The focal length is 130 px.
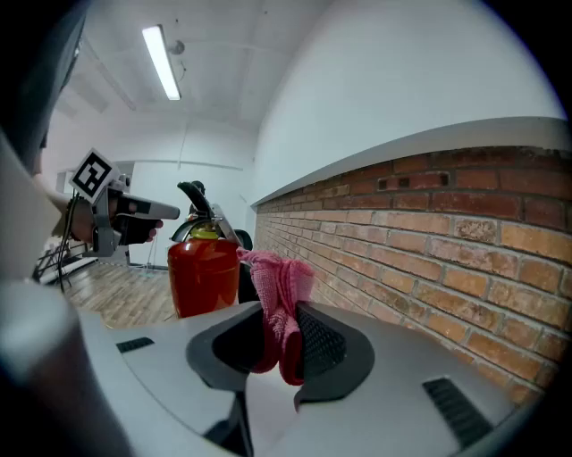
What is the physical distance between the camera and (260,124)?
7.239ft

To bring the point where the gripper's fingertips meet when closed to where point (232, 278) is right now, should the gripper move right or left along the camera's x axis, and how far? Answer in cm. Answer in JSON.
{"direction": "left", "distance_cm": 7.5}

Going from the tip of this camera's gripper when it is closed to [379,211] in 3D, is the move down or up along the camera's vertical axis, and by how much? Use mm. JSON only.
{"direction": "up", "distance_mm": 130}

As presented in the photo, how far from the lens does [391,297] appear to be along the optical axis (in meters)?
0.322

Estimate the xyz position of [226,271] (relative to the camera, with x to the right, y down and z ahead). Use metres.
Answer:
(-0.089, 0.057, 0.198)

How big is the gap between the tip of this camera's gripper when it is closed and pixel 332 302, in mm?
567

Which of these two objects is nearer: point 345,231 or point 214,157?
point 345,231

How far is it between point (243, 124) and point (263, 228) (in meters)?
2.166

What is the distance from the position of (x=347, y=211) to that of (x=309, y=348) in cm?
54.5

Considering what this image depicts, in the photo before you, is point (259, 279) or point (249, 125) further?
point (249, 125)

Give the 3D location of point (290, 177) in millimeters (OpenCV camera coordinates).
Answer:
(44, -333, 734)

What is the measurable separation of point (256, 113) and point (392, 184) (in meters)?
2.677

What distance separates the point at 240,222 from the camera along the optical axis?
8.096 feet

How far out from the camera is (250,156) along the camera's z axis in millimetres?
2361

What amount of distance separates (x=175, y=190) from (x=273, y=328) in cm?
281.4

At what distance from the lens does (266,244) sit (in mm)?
1672

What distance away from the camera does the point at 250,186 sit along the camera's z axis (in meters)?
2.430

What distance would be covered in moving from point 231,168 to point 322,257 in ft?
7.968

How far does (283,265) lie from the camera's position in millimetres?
102

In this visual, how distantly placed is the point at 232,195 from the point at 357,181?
2.328 meters

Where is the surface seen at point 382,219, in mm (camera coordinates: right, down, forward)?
(323, -52, 381)

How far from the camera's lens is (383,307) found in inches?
13.25

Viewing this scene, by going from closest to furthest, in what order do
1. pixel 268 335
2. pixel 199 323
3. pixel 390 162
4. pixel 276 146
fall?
pixel 199 323 < pixel 268 335 < pixel 390 162 < pixel 276 146

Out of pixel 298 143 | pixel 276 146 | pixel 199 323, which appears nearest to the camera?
pixel 199 323

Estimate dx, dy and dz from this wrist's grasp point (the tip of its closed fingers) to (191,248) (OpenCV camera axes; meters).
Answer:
(-0.129, -0.033, 0.071)

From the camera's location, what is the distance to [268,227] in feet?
5.431

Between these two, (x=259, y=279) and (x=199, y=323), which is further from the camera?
(x=259, y=279)
